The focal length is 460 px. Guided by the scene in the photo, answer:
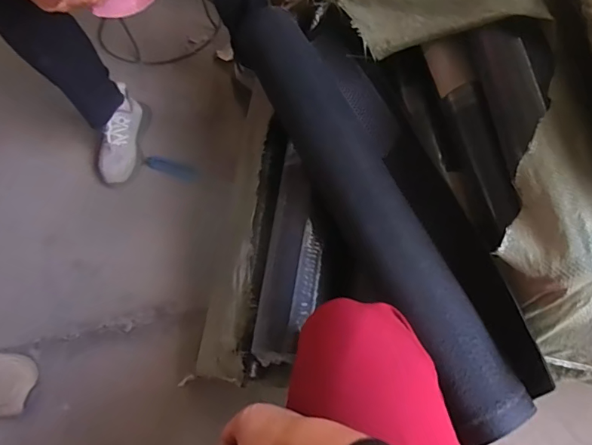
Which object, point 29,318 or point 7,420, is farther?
point 29,318

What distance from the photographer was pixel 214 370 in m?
0.82

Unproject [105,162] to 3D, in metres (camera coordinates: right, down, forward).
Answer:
(-0.444, -0.147, 1.131)

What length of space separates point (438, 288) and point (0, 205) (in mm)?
1046

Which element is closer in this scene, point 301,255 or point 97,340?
point 301,255

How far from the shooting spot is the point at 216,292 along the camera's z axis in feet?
2.81

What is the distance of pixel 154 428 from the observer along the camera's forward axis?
0.89m

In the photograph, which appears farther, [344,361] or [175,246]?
[175,246]

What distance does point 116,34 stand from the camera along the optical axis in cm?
143.8

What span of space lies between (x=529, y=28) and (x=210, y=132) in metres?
0.80

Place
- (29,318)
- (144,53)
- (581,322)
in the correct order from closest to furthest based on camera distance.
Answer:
(581,322) → (29,318) → (144,53)

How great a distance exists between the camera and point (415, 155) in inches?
30.06

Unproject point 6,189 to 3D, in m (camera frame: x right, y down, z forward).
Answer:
(-0.684, -0.085, 1.179)

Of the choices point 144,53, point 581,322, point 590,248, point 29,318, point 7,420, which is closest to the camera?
point 590,248

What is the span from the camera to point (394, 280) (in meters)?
0.65

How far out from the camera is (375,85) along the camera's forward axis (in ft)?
2.68

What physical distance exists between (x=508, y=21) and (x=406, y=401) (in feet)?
1.85

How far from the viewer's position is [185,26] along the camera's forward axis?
1512mm

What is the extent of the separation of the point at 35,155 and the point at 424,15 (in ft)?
3.34

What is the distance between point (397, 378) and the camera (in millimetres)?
522

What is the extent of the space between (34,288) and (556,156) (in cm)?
106.4

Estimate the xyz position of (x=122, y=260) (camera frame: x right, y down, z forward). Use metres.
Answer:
(-0.382, 0.081, 1.088)

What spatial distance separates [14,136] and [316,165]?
93.0 cm
